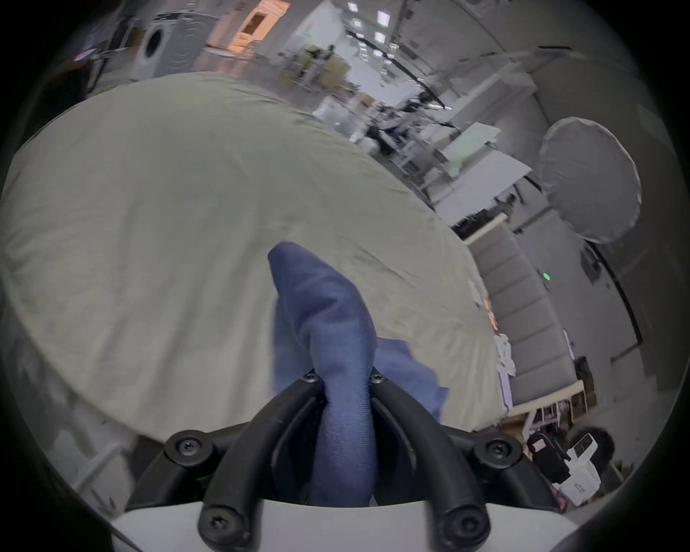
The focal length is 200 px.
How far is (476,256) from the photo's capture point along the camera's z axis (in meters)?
1.20

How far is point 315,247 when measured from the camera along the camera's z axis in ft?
1.12

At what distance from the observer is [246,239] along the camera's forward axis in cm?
26.2

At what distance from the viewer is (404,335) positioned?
377 millimetres

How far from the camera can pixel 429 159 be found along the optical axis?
4.15 metres

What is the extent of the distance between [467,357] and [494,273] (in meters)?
0.80

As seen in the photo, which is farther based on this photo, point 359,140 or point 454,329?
point 359,140

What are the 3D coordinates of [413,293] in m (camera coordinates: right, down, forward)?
(0.166, 0.040, 0.480)

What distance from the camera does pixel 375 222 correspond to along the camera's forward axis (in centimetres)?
53.5

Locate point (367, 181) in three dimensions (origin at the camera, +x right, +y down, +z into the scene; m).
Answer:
(0.079, -0.340, 0.678)

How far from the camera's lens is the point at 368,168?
779 mm

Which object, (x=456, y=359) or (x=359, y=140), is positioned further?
(x=359, y=140)

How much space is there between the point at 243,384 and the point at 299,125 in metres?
0.81

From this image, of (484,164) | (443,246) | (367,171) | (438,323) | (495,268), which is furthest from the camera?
(484,164)

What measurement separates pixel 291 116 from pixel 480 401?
3.935 ft

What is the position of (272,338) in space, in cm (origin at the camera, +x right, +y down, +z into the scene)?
(-8.4, 7.2, 22.0)

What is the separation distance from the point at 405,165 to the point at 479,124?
211.4 centimetres

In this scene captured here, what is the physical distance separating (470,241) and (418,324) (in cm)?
119.5

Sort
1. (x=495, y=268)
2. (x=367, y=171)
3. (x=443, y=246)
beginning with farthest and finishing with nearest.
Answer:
(x=495, y=268) → (x=443, y=246) → (x=367, y=171)

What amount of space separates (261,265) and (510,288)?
4.065ft

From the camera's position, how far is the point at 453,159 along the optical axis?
3.23 metres

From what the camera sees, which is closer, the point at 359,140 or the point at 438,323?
the point at 438,323

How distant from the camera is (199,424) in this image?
0.409ft
